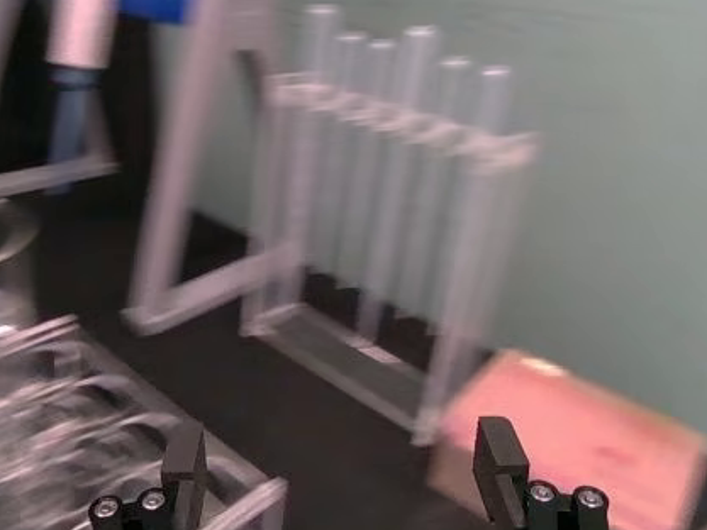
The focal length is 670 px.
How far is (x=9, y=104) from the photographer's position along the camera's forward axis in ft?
3.035

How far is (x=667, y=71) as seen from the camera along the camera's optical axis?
2.125 ft

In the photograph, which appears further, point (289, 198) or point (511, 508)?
point (289, 198)

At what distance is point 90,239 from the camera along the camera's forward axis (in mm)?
588

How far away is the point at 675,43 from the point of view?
0.634 metres

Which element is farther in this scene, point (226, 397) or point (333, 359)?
point (333, 359)

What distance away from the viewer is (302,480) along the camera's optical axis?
37.7 cm

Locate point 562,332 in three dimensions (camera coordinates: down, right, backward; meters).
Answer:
(0.078, 0.240, -0.806)

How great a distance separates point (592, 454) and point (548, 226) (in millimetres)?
458

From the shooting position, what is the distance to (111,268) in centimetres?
55.1

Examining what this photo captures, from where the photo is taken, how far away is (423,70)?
1.252ft

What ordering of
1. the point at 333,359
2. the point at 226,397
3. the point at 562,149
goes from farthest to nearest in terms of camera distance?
the point at 562,149 → the point at 333,359 → the point at 226,397

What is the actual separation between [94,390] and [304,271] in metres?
0.229

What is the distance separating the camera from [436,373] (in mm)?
393

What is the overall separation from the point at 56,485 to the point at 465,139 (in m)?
0.278

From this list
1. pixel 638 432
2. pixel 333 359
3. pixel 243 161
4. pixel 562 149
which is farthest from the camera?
pixel 243 161

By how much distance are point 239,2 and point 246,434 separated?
0.271m

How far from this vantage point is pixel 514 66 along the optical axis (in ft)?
2.399

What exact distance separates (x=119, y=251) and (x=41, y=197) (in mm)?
134

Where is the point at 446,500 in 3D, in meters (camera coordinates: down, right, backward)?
(0.129, 0.050, -0.379)

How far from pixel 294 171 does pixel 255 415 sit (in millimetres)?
157

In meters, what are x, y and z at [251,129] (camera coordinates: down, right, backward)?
(-0.204, -0.153, -0.986)

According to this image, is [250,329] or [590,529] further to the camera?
[250,329]
